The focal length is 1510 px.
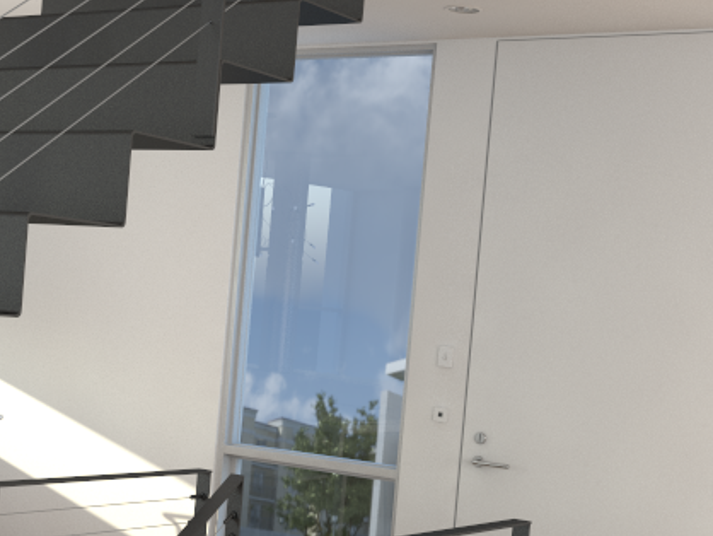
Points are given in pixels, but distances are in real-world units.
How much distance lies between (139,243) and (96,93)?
3.07 metres

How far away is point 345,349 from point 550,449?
90cm

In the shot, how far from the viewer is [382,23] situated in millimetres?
5165

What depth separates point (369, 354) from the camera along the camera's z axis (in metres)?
5.53

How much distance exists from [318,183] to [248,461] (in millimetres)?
1099

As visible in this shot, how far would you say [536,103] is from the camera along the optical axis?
5.20 meters

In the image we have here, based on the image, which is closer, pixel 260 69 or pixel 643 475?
pixel 260 69

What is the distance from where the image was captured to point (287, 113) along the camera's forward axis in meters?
5.78

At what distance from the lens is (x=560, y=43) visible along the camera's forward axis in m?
5.17

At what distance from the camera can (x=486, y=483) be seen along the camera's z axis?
204 inches

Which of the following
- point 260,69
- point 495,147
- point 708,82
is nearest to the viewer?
point 260,69

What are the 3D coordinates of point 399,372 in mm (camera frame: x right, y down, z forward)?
(154, 378, 5462)

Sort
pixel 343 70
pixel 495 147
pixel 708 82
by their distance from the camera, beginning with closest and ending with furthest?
pixel 708 82 < pixel 495 147 < pixel 343 70

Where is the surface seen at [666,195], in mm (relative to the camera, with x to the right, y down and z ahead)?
(973, -225, 4947)

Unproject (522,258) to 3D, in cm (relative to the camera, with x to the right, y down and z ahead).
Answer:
(55, -3, 518)

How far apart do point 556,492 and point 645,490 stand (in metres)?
0.30

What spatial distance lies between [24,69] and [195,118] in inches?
18.3

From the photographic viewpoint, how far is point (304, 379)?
5661 millimetres

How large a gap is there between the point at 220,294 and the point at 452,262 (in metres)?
0.99

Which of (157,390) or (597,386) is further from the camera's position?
(157,390)

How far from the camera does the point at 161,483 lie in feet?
19.3

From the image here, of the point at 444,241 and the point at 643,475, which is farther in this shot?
the point at 444,241

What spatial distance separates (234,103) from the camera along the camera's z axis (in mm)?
5826
